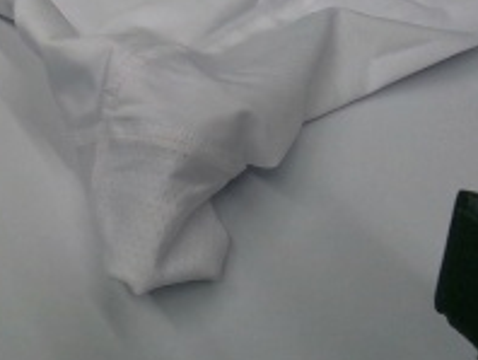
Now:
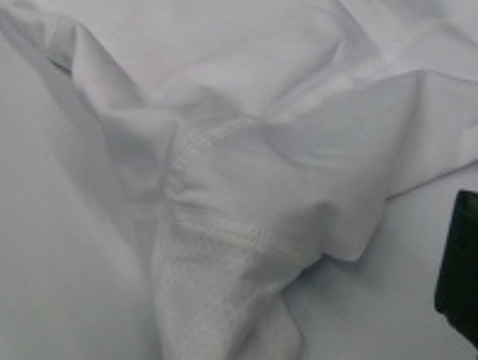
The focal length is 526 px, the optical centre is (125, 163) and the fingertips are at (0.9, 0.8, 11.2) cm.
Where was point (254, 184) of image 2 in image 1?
[182, 96]
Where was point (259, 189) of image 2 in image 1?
[186, 100]
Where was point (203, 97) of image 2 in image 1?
[138, 32]
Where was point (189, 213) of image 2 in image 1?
[124, 126]
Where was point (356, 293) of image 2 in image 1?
[278, 201]
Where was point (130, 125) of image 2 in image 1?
[69, 52]
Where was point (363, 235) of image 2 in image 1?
[282, 144]
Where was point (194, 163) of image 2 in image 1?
[128, 80]
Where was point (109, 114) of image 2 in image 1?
[49, 44]
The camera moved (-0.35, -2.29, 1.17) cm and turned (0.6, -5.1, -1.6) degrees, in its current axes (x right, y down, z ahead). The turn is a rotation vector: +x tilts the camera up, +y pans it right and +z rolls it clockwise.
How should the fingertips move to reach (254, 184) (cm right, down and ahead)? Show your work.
Match in image 1: (182, 96)
Lens distortion: small
With the camera's turn undone = (182, 96) rotated by (-0.6, 5.1, 1.6) degrees = (232, 103)
Shift in y = 103 - 184 = -81 px
Pixels from centre = 103 - 163 = -60 px
Depth = (focal length × move down - pixels from centre × move ahead) / shift = (526 × (-2.29) - (-60) × 1.17) / (-81) = (-1204.54 - (-70.2)) / (-81) = -1134.34 / (-81) = 14.0 cm
Right of the camera = (x - centre x) × depth / focal length = (254 - 125) × 14.0 / 526 = 3.4 cm
Down from the camera = (y - centre y) × depth / focal length = (184 - 163) × 14.0 / 526 = 0.6 cm
Offset = (right, down, depth) - fingertips = (3.4, 0.6, 14.0) - (0.9, 0.8, 11.2) = (2.5, -0.2, 2.8) cm
Between the fingers? no
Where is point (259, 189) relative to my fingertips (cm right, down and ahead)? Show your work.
Match in image 1: (186, 100)
Lens distortion: small
With the camera's turn undone = (186, 100) rotated by (-0.6, 5.1, 1.6) degrees = (236, 107)
Shift in y = 107 - 189 = -82 px
Pixels from centre = 107 - 163 = -56 px
Depth = (focal length × move down - pixels from centre × move ahead) / shift = (526 × (-2.29) - (-56) × 1.17) / (-82) = (-1204.54 - (-65.52)) / (-82) = -1139.02 / (-82) = 13.9 cm
Right of the camera = (x - centre x) × depth / focal length = (259 - 125) × 13.9 / 526 = 3.5 cm
Down from the camera = (y - centre y) × depth / focal length = (189 - 163) × 13.9 / 526 = 0.7 cm
Offset = (right, down, depth) - fingertips = (3.5, 0.7, 13.9) - (0.9, 0.8, 11.2) = (2.6, -0.1, 2.7) cm
Between the fingers? no
